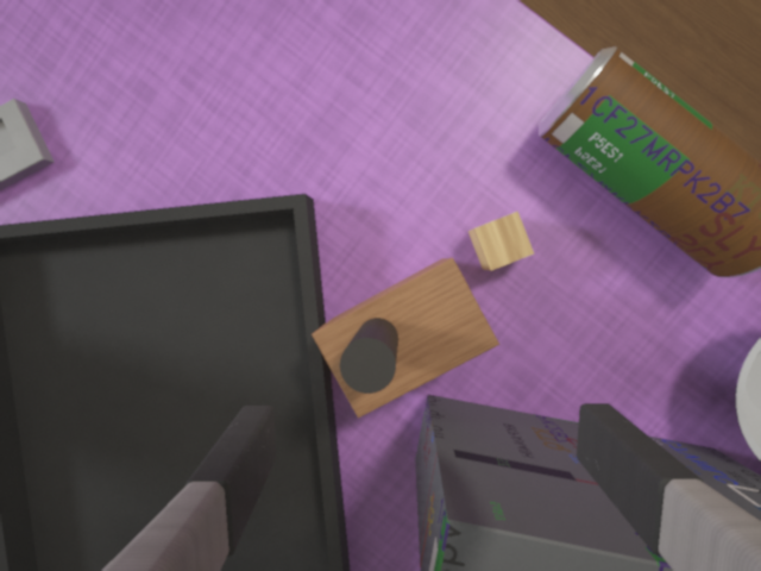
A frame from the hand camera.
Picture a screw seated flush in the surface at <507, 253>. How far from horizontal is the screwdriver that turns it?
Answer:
90 deg
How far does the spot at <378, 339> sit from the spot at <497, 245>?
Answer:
0.115 metres
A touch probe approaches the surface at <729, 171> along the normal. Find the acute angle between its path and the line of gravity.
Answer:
5 deg
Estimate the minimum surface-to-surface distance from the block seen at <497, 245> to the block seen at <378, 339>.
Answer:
0.019 metres
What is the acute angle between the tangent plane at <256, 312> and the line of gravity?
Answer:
90 deg
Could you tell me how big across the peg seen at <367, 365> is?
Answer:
0.020 metres
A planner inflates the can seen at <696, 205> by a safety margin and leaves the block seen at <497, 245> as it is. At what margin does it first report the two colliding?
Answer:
0.040 metres
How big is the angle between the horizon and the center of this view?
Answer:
85 deg
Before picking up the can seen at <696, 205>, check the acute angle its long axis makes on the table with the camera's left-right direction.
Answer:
39 deg
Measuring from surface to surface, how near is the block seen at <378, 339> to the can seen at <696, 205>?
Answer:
0.085 metres
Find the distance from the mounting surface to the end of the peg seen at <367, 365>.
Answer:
0.054 metres
